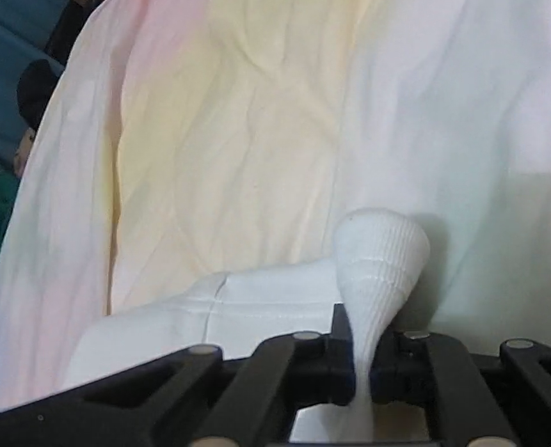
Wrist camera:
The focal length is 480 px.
Operator: How long would a straight line from the spot at pixel x=224, y=258 to the spot at pixel x=470, y=144 be (centimeters)?
Robot: Roughly 13.4 centimeters.
Operator: I'd like the distance from the camera to the spot at pixel x=483, y=133. Report lengths in centimeters.
Robot: Roughly 15.5 centimeters.
Operator: Could you figure out which of the spot at pixel x=470, y=144 and the spot at pixel x=219, y=153 is farther away?
Robot: The spot at pixel x=219, y=153.
Operator: How far does the camera sit from the spot at pixel x=536, y=130 (centimeters)?
Robot: Roughly 13.7 centimeters.
Operator: The spot at pixel x=15, y=77 vs the spot at pixel x=356, y=125: how much deeper into the scene is the first (centimeters)?
Robot: Roughly 131.4 centimeters.
Operator: What is the distance between the camera and the spot at pixel x=224, y=258 (centimeters)?
Robot: Roughly 24.1 centimeters.
Operator: I'd like to know the distance between the spot at pixel x=356, y=125 and the spot at pixel x=15, y=77. Report lengths in centimeters.
Robot: Roughly 172.7 centimeters.
